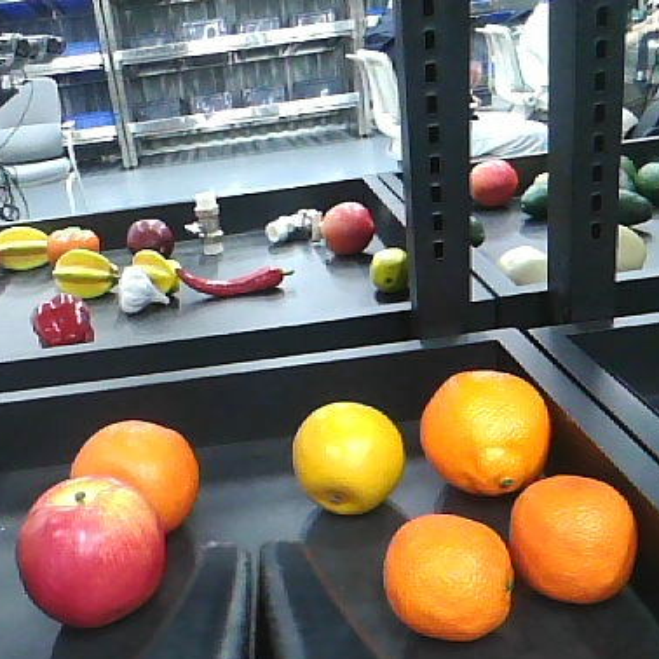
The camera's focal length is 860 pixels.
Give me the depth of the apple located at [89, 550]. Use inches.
Roughly 21 inches from the viewpoint.
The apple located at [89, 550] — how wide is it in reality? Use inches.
It measures about 4 inches.
